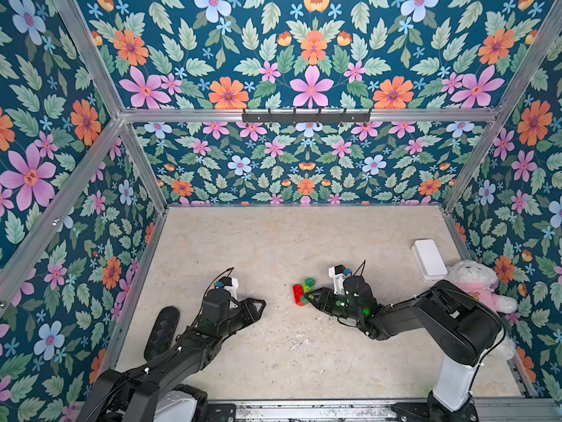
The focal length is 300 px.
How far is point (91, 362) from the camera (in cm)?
85.8
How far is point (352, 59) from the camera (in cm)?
83.2
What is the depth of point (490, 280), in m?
0.924
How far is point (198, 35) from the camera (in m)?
0.783
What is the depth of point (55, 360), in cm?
72.5
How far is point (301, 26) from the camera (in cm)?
76.8
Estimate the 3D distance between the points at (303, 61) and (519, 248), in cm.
83.8
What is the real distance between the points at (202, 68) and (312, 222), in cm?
63.0
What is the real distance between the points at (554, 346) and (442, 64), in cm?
81.5
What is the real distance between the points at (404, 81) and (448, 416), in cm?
87.2
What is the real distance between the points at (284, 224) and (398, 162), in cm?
48.7
